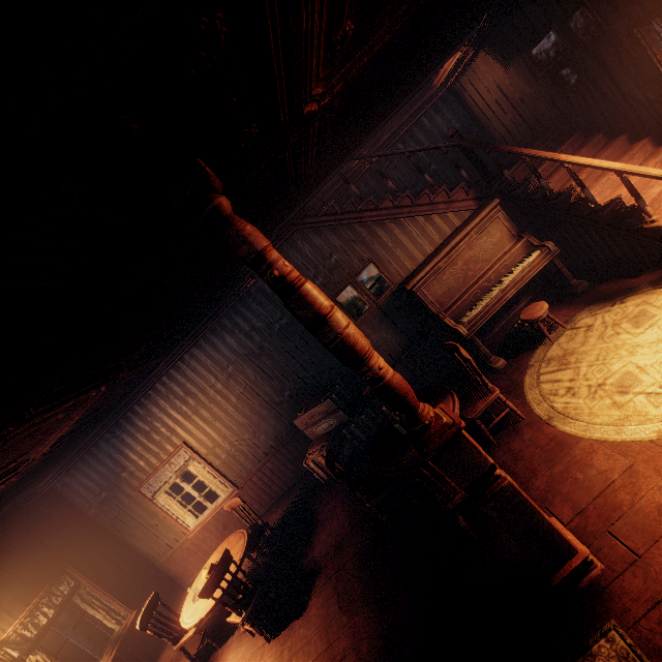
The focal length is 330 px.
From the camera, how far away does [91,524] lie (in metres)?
7.23

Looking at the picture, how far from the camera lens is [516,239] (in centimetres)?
534

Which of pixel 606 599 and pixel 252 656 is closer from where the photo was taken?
pixel 606 599

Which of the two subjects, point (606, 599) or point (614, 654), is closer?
point (614, 654)

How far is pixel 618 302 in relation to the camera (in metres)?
4.29

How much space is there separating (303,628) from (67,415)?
13.2 ft

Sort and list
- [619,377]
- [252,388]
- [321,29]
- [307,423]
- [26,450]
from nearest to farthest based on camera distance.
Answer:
[321,29] → [619,377] → [26,450] → [307,423] → [252,388]

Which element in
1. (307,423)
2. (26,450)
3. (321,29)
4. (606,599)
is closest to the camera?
(321,29)

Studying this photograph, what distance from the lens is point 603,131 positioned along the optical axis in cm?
499

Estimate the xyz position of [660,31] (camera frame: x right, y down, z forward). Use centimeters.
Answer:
(366, -332, 367)

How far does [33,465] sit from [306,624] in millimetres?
4578

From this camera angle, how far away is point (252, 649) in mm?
4559

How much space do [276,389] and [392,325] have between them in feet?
9.83

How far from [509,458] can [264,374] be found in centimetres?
493

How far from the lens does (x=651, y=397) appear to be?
3098mm

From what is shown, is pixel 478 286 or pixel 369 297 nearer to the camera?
pixel 478 286

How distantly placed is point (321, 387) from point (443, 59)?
20.3 feet

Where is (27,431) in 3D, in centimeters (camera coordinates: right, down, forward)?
(-314, 104, 342)

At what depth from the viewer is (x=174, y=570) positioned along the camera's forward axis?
7645mm

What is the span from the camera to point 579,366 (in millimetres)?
3982

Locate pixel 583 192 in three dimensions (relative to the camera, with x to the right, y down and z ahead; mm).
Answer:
(3394, -1853, 4441)

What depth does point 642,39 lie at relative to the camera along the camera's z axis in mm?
3822

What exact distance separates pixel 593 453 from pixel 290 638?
420 centimetres
